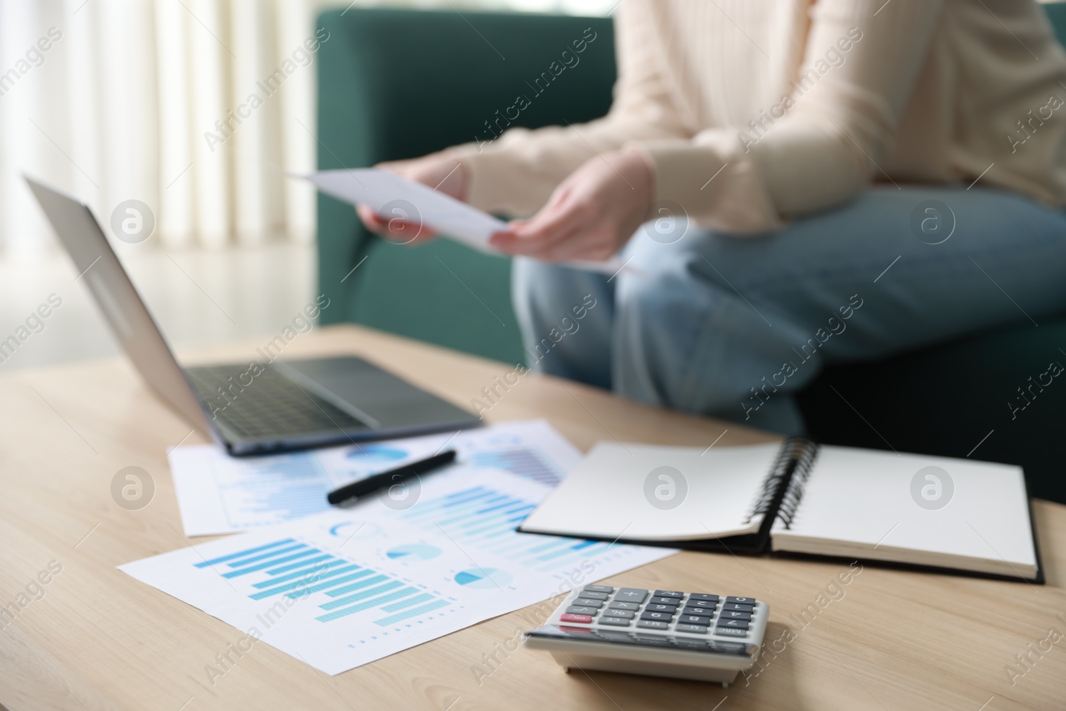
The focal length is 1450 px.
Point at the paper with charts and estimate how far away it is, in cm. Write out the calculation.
Pixel: (388, 568)
Opposite edges: (120, 568), (674, 551)
Size in the image = √((674 − 120)² + (568 − 551)²) = 554 px
Actual size ≈ 27.9 cm
Depth = focal length × actual size / size in the image = 1450 × 27.9 / 554 = 73.0 cm
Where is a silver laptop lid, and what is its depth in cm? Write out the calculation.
Pixel: (118, 300)
Opposite edges: (24, 175), (206, 433)
Size in the image = √((206 − 24)² + (433 − 175)²) = 316 px
Actual size ≈ 20.0 cm
Depth = focal length × actual size / size in the image = 1450 × 20.0 / 316 = 91.8 cm
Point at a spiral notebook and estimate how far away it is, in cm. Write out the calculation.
Pixel: (804, 503)
Opposite edges: (557, 490), (1030, 520)
Size in the image = √((1030 − 557)² + (520 − 490)²) = 474 px
Actual size ≈ 26.4 cm
Depth = focal length × actual size / size in the image = 1450 × 26.4 / 474 = 80.8 cm
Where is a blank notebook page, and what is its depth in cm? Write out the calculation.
Pixel: (637, 483)
Opposite edges: (526, 519), (765, 479)
Size in the image = √((765 − 526)² + (519 − 479)²) = 242 px
Actual size ≈ 13.9 cm
Depth = focal length × actual size / size in the image = 1450 × 13.9 / 242 = 83.3 cm
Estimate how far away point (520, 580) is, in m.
0.722
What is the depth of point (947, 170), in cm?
116.1
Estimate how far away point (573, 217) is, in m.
0.959
